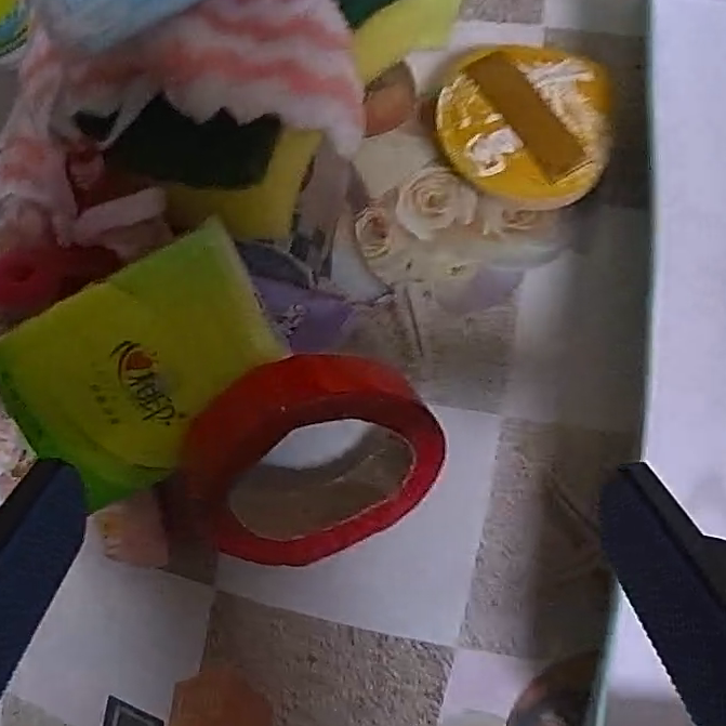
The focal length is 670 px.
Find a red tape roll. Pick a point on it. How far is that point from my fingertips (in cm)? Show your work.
Where the fingertips would meet: at (340, 457), depth ≈ 12.9 cm
Red tape roll: at (314, 388), depth ≈ 13.1 cm
Ahead = object depth − fingertip depth = 13.1 − 12.9 = 0.2 cm
Right of the fingertips ≈ -0.5 cm
Down from the fingertips ≈ -1.4 cm
Straight-line distance = √(ahead² + right² + down²) = √(0.2² + (-0.5)² + (-1.4)²) = 1.5 cm
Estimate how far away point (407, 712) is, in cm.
14.5
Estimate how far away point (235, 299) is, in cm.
14.0
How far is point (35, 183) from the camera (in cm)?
18.5
